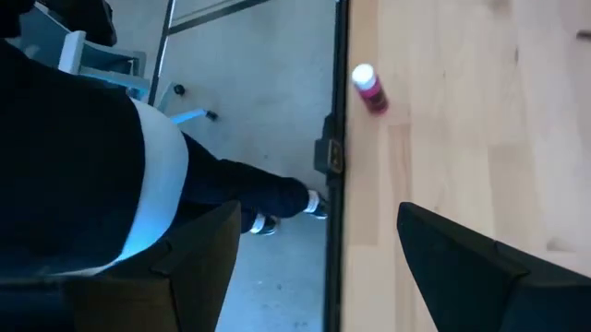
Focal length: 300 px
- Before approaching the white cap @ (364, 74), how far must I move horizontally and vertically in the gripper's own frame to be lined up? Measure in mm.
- 79 mm right, then 28 mm up.
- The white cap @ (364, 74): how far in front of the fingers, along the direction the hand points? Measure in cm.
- Approx. 30.7 cm.
